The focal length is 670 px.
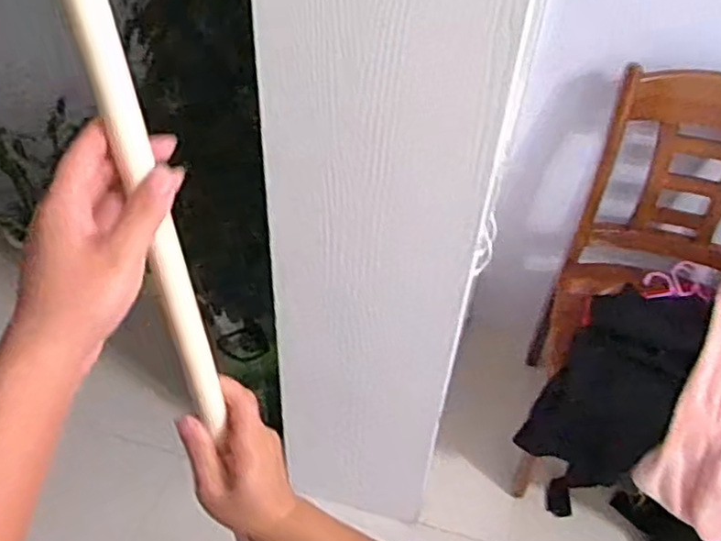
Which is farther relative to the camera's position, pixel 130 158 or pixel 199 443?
pixel 199 443

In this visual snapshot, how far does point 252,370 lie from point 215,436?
107.7 centimetres

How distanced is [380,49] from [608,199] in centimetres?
82.5

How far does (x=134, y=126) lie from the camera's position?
0.371m

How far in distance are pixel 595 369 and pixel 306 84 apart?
0.788 metres

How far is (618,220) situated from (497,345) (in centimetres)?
54.3

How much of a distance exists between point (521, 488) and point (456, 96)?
1015 millimetres

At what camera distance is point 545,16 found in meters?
1.292

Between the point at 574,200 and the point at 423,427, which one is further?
the point at 574,200

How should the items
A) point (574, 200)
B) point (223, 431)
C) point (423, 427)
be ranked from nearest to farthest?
1. point (223, 431)
2. point (423, 427)
3. point (574, 200)

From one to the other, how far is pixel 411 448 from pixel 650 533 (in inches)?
22.47

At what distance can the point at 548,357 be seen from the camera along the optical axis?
1.365 m

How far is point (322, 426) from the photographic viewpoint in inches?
52.20

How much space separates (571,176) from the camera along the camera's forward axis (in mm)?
1529

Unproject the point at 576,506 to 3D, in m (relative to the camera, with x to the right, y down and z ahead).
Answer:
(0.477, 0.522, 1.444)

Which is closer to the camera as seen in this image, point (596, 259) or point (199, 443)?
point (199, 443)

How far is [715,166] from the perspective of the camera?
1244 mm

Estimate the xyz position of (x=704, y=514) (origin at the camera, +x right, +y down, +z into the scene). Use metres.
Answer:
(0.649, 0.462, 1.216)

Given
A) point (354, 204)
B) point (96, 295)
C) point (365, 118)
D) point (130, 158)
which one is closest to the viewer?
point (96, 295)

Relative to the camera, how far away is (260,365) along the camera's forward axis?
1.523 meters

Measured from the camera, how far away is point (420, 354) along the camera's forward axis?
1108mm

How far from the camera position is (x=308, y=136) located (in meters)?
0.887

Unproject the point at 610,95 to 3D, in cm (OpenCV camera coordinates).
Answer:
(53.6, -37.4, 141.8)
